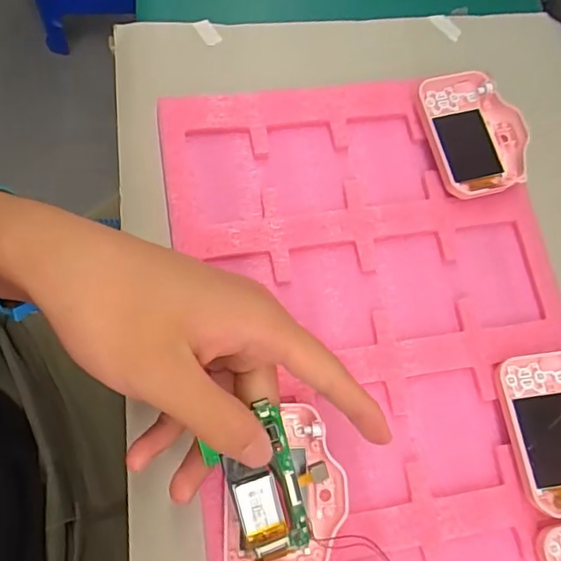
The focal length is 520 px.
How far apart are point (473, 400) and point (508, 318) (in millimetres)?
54

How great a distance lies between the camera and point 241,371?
24.6cm

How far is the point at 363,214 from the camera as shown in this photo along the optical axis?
12.89 inches

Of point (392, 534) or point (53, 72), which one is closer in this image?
point (392, 534)

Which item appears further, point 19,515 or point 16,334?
point 16,334

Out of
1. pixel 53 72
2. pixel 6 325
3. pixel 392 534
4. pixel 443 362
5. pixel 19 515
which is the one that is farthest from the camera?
pixel 53 72

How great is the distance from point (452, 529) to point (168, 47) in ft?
1.167

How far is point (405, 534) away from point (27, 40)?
133.8cm

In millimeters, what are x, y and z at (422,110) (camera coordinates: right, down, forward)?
(94, -113, 347)

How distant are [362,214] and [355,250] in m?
0.024

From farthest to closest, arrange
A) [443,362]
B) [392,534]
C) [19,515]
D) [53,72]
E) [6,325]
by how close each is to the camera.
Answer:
[53,72] → [6,325] → [19,515] → [443,362] → [392,534]

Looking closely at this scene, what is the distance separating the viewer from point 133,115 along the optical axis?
38.3cm

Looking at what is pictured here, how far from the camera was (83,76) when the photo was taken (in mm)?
1203

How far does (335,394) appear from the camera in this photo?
238mm

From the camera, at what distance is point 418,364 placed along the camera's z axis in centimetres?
30.2

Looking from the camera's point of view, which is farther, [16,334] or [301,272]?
[16,334]

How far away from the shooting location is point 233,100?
340 millimetres

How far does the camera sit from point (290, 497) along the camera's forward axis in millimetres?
246

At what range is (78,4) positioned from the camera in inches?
43.55

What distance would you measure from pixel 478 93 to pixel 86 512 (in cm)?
42.8

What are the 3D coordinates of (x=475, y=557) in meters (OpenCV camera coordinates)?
(0.103, 0.146, 0.276)

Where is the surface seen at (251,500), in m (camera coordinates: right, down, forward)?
(-0.013, 0.100, 0.237)

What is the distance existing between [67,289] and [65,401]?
293 millimetres
